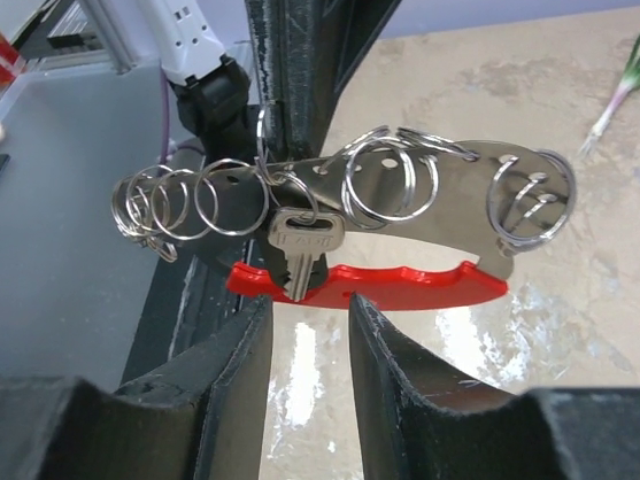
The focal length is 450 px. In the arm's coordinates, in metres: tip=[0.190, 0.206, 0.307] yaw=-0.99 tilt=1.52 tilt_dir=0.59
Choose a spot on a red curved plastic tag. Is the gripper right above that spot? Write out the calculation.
Red curved plastic tag: pixel (401, 288)
Spot straight below the gripper: (368, 473)
Offset right in the picture ≈ 0.031 m
Offset up in the picture ≈ 0.013 m
Picture right, in the arm's axes = (cos(yaw), sin(yaw)) = (cos(-0.99), sin(-0.99)) = (0.549, -0.836)
Picture up, in the arm's axes = (-sin(yaw), cos(yaw)) = (0.836, 0.549)
Move = offset right × picture right + offset up × picture up = 0.031 × (0.549, -0.836) + 0.013 × (0.836, 0.549) = (0.028, -0.019) m
Goal = tip + move = (0.190, 0.206) + (0.028, -0.019) = (0.218, 0.187) m
Length of the move = √(0.028² + (-0.019)²) = 0.034 m
Lined up (within 0.02 m)? 0.034 ≥ 0.02, so no
